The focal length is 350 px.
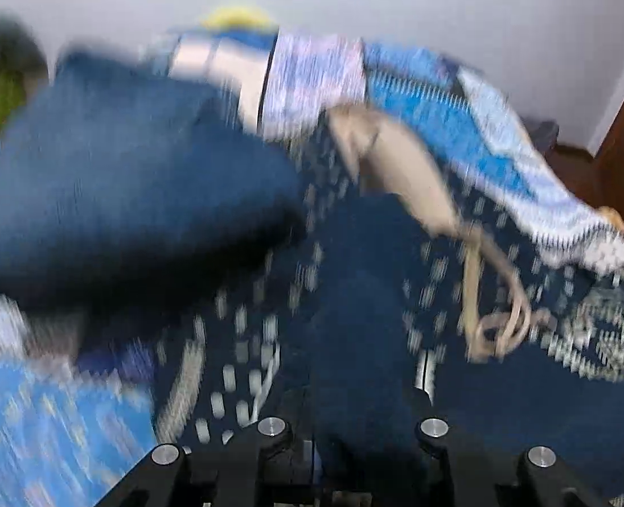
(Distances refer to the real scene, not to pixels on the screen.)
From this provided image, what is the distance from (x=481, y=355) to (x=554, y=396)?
0.215ft

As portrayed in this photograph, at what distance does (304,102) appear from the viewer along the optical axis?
499 millimetres

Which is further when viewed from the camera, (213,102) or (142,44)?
(142,44)

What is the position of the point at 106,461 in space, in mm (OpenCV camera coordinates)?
(-143, 133, 173)

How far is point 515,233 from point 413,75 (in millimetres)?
413

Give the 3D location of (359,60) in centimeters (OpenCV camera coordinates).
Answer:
(7.3, -33.9, 54.0)

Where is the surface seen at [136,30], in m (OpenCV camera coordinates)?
(-0.686, -0.834, 0.993)

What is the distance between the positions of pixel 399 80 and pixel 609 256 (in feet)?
1.450

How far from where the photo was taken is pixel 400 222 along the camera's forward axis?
0.834 ft

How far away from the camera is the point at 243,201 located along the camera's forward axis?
7.54 inches

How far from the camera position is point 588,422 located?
0.527ft

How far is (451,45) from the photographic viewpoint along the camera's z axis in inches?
47.44

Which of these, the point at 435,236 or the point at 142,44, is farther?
the point at 142,44

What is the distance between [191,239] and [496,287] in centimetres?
21.8

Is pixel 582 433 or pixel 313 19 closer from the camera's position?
pixel 582 433

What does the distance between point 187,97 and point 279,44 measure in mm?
398

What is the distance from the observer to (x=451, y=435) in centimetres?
7.2

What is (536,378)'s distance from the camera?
201 millimetres

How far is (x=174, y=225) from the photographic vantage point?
178 mm

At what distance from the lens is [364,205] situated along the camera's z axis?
0.272 m

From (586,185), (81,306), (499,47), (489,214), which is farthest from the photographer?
(586,185)

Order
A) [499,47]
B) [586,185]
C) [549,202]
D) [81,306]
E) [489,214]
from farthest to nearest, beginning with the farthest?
[586,185] → [499,47] → [549,202] → [489,214] → [81,306]

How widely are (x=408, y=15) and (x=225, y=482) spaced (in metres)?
1.477
